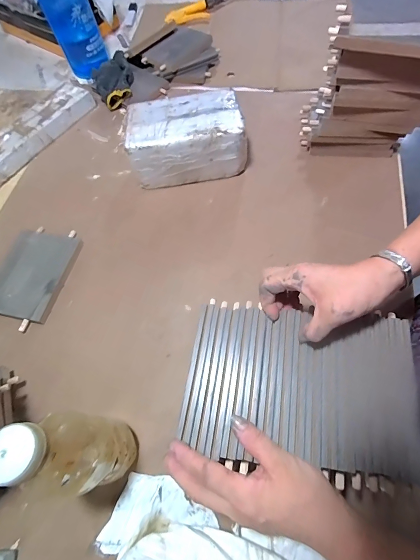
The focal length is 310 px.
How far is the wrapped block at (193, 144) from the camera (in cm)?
59.0
